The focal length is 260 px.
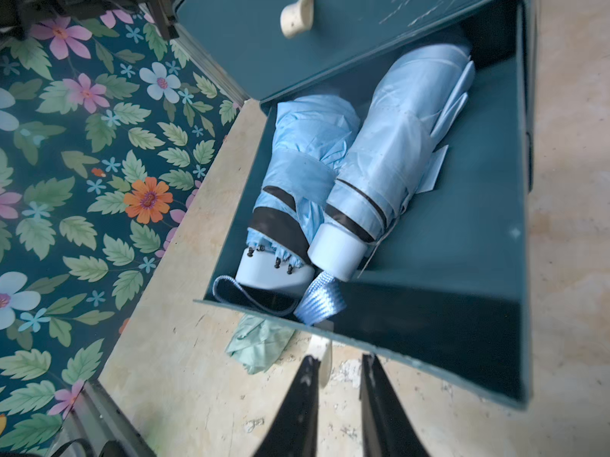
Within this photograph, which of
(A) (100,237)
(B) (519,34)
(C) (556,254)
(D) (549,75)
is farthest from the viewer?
(A) (100,237)

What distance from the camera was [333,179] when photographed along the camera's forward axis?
18.4cm

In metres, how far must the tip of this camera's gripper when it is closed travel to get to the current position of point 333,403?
0.15

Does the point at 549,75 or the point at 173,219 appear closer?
the point at 549,75

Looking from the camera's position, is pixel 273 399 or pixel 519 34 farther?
pixel 273 399

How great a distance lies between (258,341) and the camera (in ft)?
0.81

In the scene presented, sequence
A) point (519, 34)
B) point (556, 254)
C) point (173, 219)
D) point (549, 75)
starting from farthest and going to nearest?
point (173, 219) > point (549, 75) > point (556, 254) > point (519, 34)

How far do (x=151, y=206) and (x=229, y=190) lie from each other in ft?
0.75

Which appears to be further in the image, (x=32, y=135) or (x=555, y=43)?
(x=32, y=135)

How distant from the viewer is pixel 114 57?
0.60 metres

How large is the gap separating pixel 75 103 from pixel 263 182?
0.61 metres

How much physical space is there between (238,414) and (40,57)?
684mm

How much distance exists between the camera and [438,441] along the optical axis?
0.16 meters

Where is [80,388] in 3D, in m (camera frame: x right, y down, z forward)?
(-0.438, 0.293, 0.559)

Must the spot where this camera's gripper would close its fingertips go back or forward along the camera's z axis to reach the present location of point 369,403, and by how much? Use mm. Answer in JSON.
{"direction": "back", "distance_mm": 24}

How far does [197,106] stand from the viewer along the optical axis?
728 mm

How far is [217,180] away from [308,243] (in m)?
0.53

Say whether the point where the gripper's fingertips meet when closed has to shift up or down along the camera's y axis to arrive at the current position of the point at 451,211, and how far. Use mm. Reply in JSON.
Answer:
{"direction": "up", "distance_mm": 58}

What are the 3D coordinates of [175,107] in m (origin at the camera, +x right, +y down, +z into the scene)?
(-0.330, -0.292, 0.691)

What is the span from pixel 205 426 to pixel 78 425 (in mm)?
358

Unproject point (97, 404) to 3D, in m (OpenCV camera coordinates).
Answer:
(-0.356, 0.284, 0.491)

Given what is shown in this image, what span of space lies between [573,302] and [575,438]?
2.74 inches

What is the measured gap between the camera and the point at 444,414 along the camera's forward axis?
166 mm

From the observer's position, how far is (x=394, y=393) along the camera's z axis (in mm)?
72

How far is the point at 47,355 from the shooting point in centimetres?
53.5

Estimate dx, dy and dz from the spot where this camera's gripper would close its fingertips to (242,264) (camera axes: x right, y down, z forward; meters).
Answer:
(-0.048, -0.028, 0.068)

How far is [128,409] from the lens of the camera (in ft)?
1.38
